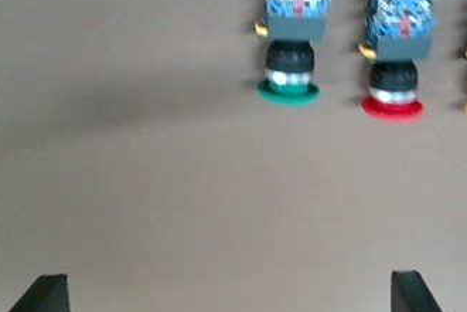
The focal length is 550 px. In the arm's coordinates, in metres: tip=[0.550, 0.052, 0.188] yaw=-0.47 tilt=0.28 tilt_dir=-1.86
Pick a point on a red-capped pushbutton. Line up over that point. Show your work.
Red-capped pushbutton: pixel (395, 64)
Going straight down, the gripper lands at: (229, 61)
Error right in the picture: about 0.098 m
Error up in the picture: about 0.003 m
Picture right, in the arm's axes = (cos(yaw), sin(yaw)) = (cos(-0.47), sin(-0.47)) = (0.892, -0.453)
Picture up, in the arm's axes = (-sin(yaw), cos(yaw)) = (0.453, 0.892)
Move = error right * picture right + error up * picture up = 0.098 * (0.892, -0.453) + 0.003 * (0.453, 0.892) = (0.089, -0.042) m
Goal = tip + move = (0.550, 0.052) + (0.089, -0.042) = (0.639, 0.010) m
Length of the move = sqrt(0.089^2 + (-0.042)^2) = 0.098 m
Already lined up (within 0.02 m)? 0.098 >= 0.02, so no
